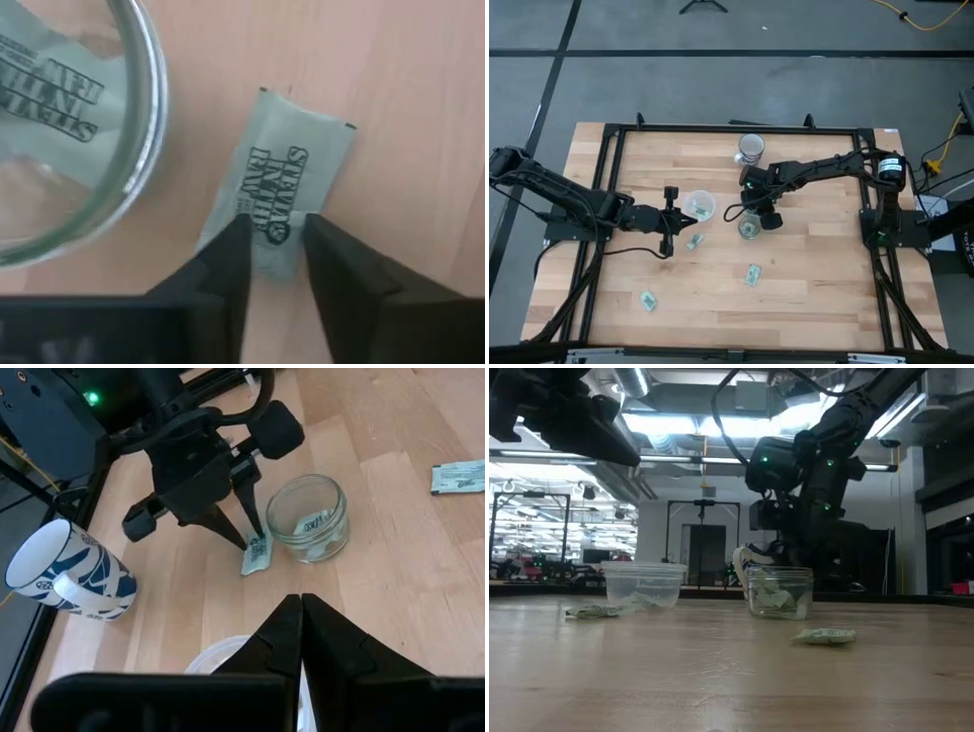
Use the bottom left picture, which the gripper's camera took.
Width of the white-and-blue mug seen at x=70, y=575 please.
7.7 cm
